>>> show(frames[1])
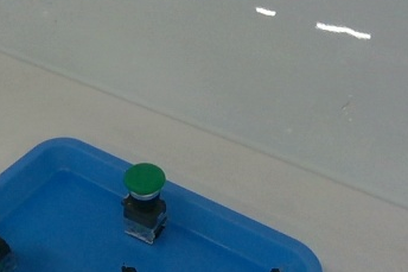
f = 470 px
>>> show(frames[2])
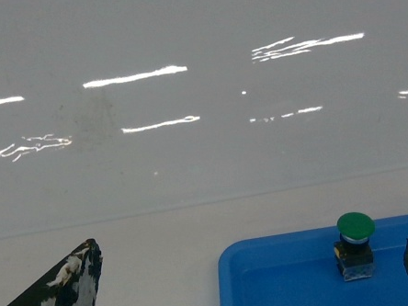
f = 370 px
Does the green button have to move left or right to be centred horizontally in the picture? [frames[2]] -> Left.
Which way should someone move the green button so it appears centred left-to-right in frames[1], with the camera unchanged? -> Right.
